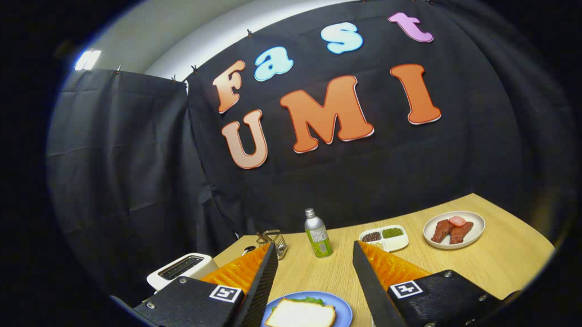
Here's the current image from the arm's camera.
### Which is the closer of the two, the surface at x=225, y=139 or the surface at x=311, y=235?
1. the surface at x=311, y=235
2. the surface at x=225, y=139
1

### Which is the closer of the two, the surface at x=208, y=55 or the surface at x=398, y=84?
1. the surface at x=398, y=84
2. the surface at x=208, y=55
1

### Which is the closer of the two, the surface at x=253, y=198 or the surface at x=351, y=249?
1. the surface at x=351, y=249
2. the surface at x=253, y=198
1

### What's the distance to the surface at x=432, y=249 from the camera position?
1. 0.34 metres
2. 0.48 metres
1

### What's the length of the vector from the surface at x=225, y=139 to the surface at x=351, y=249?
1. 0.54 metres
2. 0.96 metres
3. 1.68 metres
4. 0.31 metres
2

